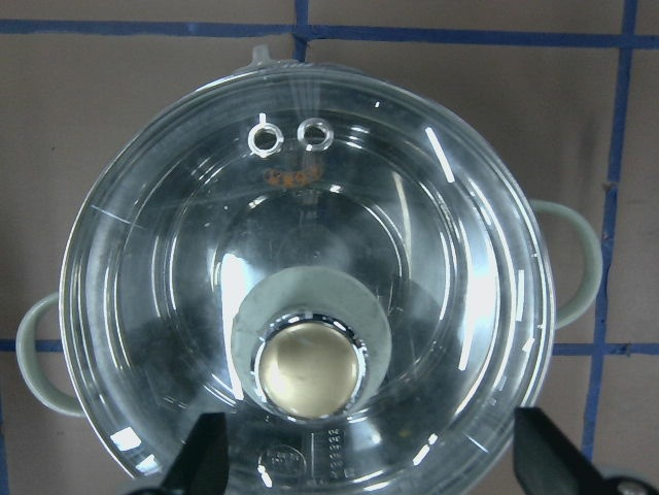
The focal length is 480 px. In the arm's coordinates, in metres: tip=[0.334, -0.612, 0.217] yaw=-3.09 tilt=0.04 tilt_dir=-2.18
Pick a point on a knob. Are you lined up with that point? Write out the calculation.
Knob: at (310, 369)
Spot straight below the gripper: (361, 394)
Gap right in the picture ≈ -0.018 m
Gap up in the picture ≈ 0.011 m
Picture right, in the arm's axes = (cos(yaw), sin(yaw)) = (cos(-3.09), sin(-3.09)) = (-0.999, -0.052)
Picture up, in the arm's axes = (-sin(yaw), cos(yaw)) = (0.052, -0.999)
Move = gap right × picture right + gap up × picture up = -0.018 × (-0.999, -0.052) + 0.011 × (0.052, -0.999) = (0.019, -0.010) m
Target = tip + move = (0.334, -0.612) + (0.019, -0.010) = (0.353, -0.622) m
Length of the move = √(0.019² + (-0.010)²) = 0.021 m
Lined up (within 0.02 m)? 0.021 ≥ 0.02, so no
